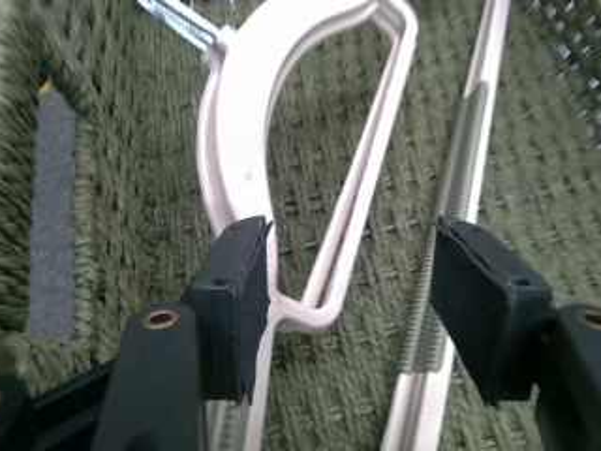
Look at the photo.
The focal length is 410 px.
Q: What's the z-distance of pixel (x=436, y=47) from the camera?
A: 24.6 cm.
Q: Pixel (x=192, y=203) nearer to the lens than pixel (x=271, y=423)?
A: No.
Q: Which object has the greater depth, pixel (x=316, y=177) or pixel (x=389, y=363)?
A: Pixel (x=316, y=177).
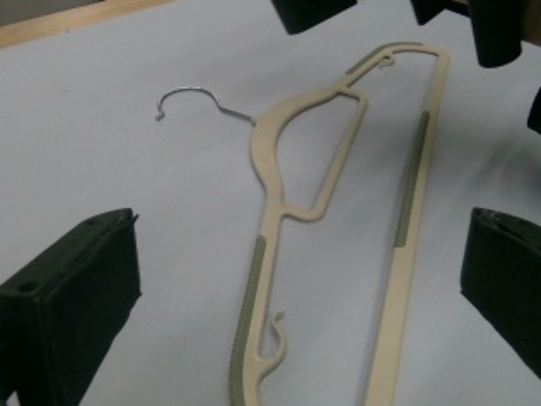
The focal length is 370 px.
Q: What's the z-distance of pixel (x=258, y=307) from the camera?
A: 17.4 cm.
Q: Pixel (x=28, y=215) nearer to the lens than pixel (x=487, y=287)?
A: No.
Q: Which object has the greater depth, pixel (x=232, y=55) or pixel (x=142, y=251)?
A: Pixel (x=232, y=55).
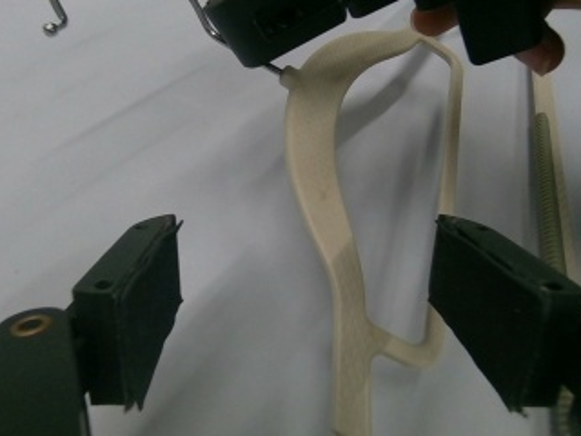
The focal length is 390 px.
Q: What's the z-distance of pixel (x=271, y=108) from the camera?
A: 18.0 cm.
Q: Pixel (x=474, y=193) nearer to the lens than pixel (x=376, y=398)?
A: No.
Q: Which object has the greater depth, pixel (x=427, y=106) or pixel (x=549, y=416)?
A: Pixel (x=427, y=106).
